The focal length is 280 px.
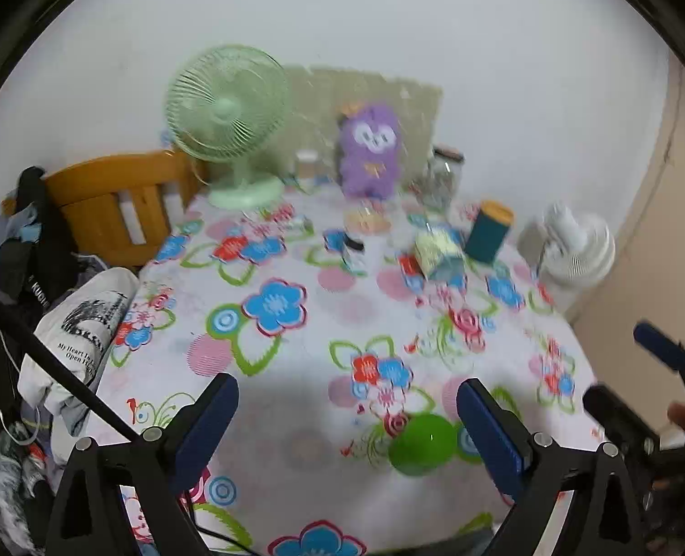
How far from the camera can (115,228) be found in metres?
0.632

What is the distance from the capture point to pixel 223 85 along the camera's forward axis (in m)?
0.329

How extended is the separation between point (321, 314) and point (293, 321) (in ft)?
0.117

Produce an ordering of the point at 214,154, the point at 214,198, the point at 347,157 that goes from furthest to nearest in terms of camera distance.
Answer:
the point at 347,157 → the point at 214,198 → the point at 214,154

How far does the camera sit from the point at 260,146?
44.7cm

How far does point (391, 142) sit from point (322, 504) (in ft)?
2.074

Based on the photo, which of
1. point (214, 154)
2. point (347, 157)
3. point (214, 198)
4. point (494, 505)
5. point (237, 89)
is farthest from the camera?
point (347, 157)

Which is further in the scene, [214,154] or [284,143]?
[284,143]

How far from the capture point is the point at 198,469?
0.066 metres

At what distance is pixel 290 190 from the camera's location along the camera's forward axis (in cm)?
60.7

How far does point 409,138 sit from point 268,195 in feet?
1.228

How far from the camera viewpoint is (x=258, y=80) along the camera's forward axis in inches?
13.57

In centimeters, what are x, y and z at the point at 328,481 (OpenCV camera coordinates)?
(-1.3, 17.7, 19.6)

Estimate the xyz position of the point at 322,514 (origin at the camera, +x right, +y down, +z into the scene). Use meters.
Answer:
(-0.018, 0.198, 0.172)

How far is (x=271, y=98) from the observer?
37.9cm

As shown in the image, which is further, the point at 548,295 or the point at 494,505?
the point at 548,295

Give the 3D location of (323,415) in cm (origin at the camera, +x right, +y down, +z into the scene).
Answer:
(-1.9, 13.2, 24.7)

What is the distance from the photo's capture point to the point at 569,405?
0.846ft

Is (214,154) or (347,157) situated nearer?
(214,154)

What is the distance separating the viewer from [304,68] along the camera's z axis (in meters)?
0.489

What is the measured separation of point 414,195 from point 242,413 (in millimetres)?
609

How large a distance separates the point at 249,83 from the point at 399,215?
1.267 feet

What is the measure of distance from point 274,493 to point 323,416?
0.300 ft
